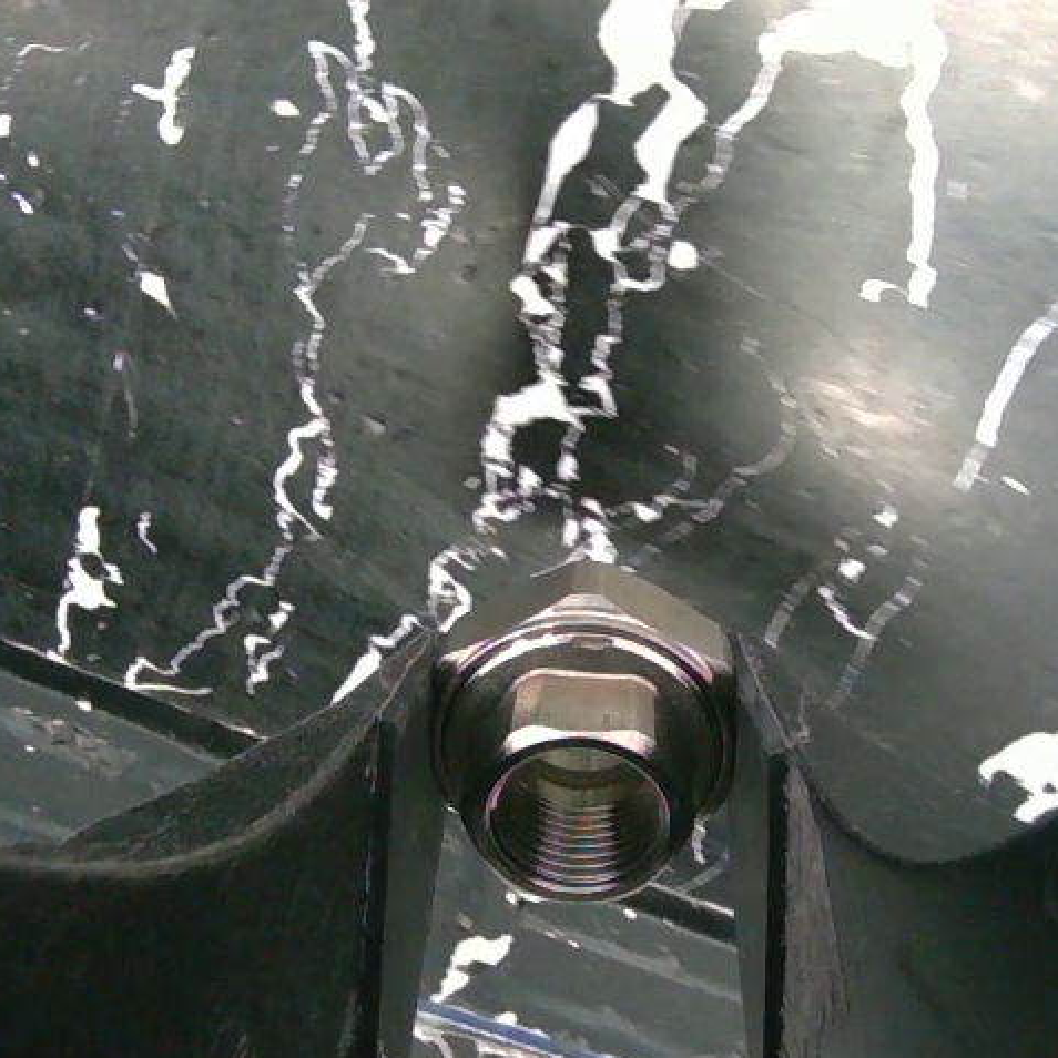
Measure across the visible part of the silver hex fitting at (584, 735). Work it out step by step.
Actual size ≈ 4.4 cm
Endpoints: (584, 562), (584, 899)
Apparent size = 899 - 562 = 337 px
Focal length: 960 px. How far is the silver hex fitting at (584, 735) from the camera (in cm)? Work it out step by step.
Distance from the camera = focal length · actual size / apparent size = 960 · 4.4 / 337 = 12.5 cm
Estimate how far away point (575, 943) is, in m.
0.26
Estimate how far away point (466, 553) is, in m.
0.20
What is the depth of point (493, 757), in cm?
11.5
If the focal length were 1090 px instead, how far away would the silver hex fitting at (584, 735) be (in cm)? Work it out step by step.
Distance from the camera = focal length · actual size / apparent size = 1090 · 4.4 / 337 = 14.2 cm
